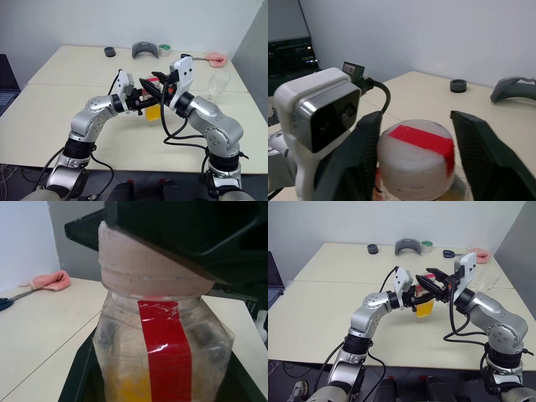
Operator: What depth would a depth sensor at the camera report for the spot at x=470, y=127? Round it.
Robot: about 0.08m
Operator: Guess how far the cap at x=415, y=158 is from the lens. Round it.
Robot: about 0.08m
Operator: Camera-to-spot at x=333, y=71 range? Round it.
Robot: about 0.11m
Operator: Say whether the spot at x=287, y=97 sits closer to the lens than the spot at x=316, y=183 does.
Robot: yes
